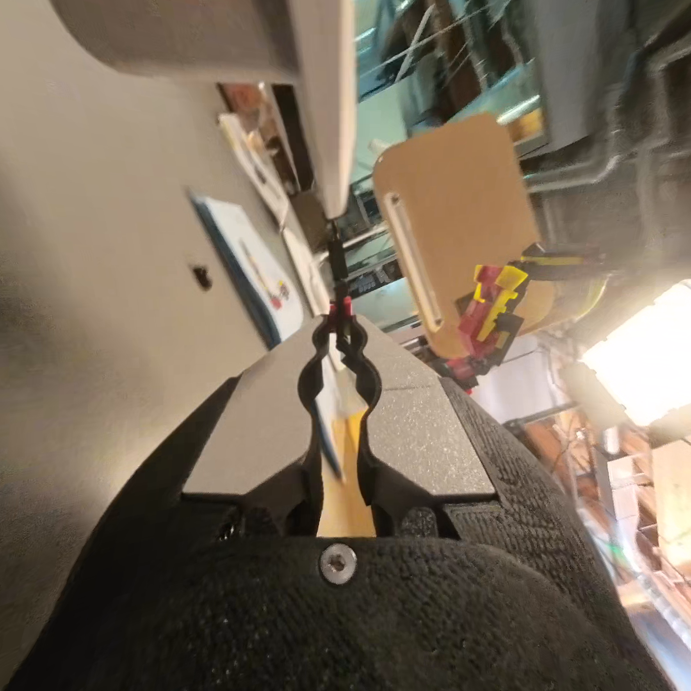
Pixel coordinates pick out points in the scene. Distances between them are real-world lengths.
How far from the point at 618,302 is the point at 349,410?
3296 millimetres

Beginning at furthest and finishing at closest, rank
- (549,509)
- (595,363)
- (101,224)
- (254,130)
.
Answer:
(595,363)
(254,130)
(101,224)
(549,509)

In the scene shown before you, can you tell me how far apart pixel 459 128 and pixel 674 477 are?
17.189 ft

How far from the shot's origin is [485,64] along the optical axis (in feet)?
11.63

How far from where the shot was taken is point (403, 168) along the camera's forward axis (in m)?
0.47

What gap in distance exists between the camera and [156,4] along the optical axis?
63 millimetres

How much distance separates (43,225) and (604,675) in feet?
0.56

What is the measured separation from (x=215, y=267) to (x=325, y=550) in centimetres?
20.2

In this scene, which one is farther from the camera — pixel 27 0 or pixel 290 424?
pixel 27 0

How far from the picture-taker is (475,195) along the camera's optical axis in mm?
494

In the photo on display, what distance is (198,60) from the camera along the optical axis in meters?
0.07

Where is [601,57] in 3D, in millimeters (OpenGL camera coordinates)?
(1779, 2011, -2225)

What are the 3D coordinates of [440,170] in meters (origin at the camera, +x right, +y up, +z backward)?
(0.143, 0.264, -0.478)

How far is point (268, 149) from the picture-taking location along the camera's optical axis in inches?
18.91

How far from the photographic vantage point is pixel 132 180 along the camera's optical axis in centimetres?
16.1

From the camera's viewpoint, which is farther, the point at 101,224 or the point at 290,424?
the point at 101,224

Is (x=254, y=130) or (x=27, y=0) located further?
(x=254, y=130)

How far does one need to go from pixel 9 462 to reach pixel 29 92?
0.14m

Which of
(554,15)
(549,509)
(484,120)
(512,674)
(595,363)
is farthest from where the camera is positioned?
(554,15)

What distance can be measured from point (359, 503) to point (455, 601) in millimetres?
309

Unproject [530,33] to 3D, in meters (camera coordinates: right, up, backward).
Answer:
(1.302, 2.200, -2.241)

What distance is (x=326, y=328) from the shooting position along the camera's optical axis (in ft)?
0.41

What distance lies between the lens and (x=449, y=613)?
0.148 feet
